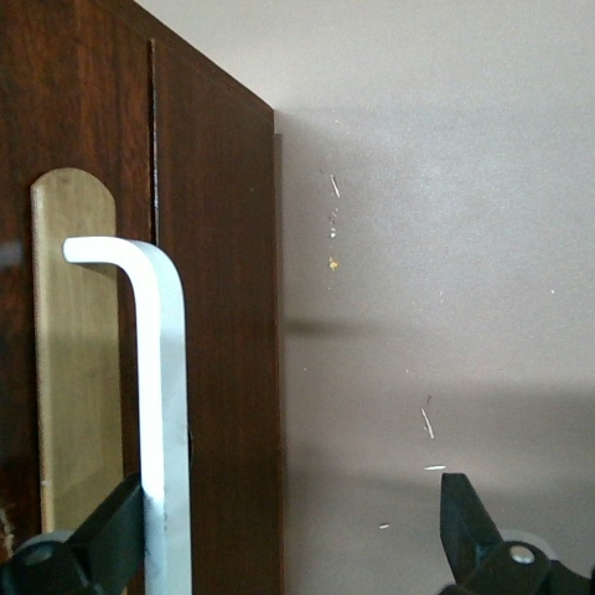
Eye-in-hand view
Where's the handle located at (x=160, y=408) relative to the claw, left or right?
Left.
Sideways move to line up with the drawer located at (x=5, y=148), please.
3.0 in left.
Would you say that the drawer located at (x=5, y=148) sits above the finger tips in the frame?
Yes.
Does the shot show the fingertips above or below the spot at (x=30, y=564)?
Above.
